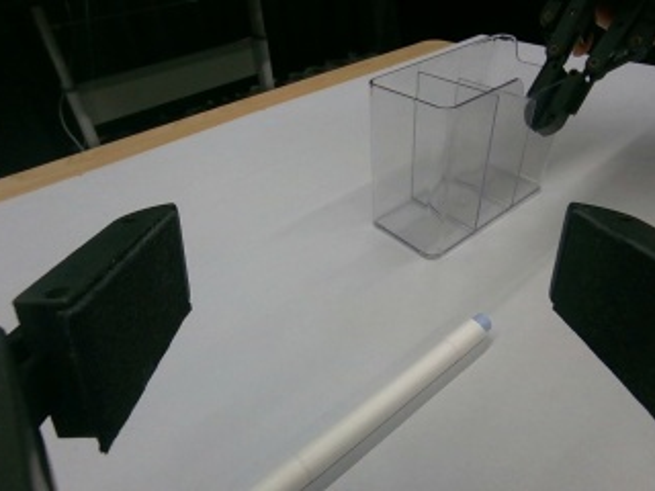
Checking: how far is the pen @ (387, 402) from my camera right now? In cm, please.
~20.2 cm
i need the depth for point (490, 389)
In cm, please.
~21.2 cm
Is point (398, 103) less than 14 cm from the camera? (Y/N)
N
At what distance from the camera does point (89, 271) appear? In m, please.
~0.071 m
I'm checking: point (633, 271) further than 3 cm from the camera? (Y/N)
Y
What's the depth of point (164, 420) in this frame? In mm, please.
~216 mm
